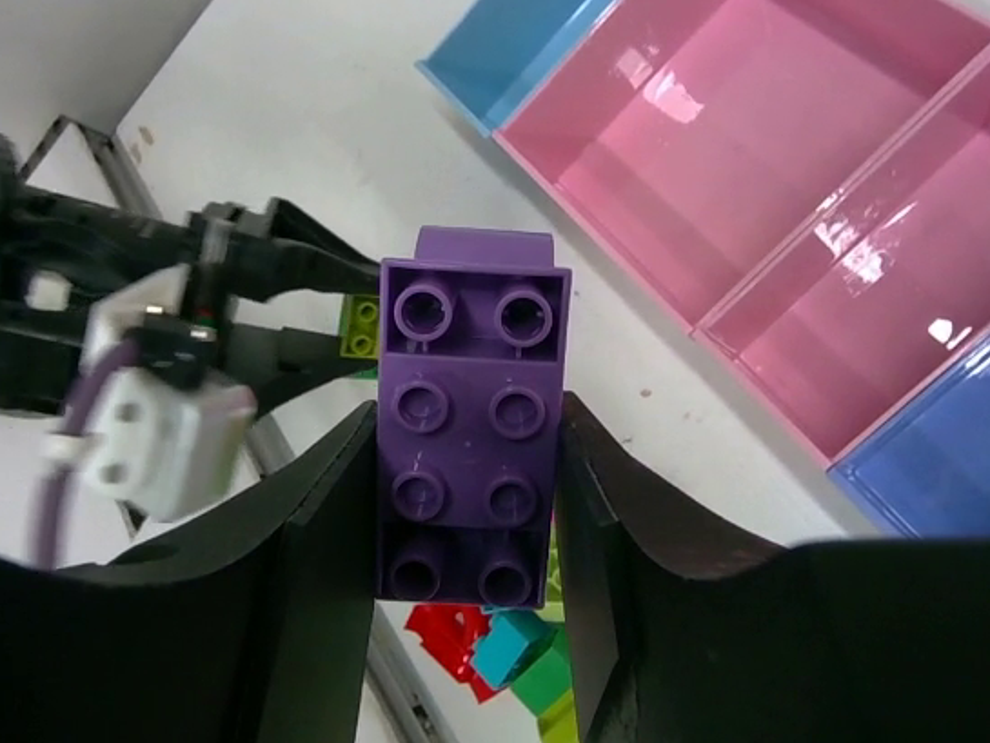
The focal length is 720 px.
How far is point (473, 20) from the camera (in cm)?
40.5
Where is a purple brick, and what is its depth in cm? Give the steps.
Pixel: (469, 424)
Opposite edges: (458, 602), (479, 230)
Apparent span = √((479 − 458)² + (602 − 230)²) = 373 px
Physical span ≈ 6.7 cm
Depth = focal length × physical span / apparent span = 720 × 6.7 / 373 = 12.9 cm
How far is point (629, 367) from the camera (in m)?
0.389
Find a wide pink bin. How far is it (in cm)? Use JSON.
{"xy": [711, 113], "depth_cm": 39.1}
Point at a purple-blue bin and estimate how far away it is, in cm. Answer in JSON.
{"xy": [985, 458], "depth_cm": 30.3}
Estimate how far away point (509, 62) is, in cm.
44.3
